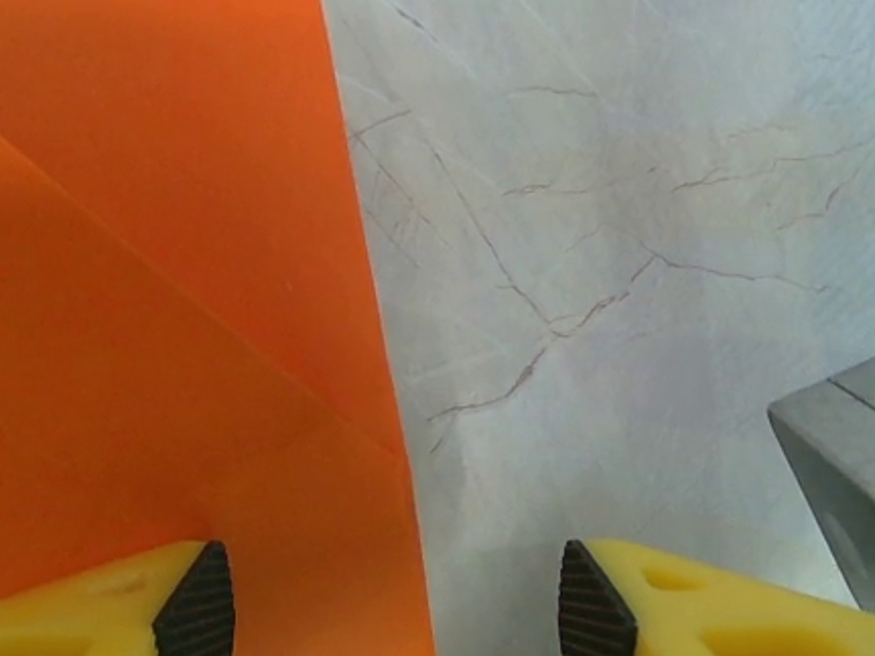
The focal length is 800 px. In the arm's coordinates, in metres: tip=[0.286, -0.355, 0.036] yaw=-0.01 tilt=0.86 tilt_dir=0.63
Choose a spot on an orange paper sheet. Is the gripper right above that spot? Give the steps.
Orange paper sheet: pixel (57, 244)
Going straight down, the gripper lands at: (311, 550)
Gap right in the picture ~ -0.032 m
Gap up in the picture ~ 0.040 m
Picture right, in the arm's axes = (cos(yaw), sin(yaw)) = (cos(-0.01), sin(-0.01)) = (1.000, -0.010)
Picture up, in the arm's axes = (-sin(yaw), cos(yaw)) = (0.010, 1.000)
Move = gap right * picture right + gap up * picture up = -0.032 * (1.000, -0.010) + 0.040 * (0.010, 1.000) = (-0.032, 0.040) m
Target = tip + move = (0.286, -0.355) + (-0.032, 0.040) = (0.254, -0.315) m
Distance to move = sqrt((-0.032)**2 + 0.040**2) = 0.051 m
Lined up (within 0.02 m)? 0.051 >= 0.02, so no
